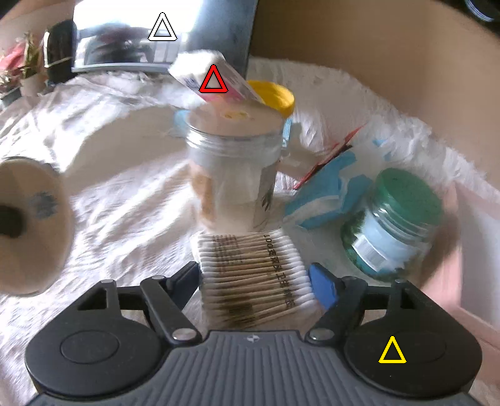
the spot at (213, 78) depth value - 14.9 cm
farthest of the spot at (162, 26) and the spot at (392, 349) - the spot at (162, 26)
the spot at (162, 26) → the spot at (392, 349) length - 45.0 cm
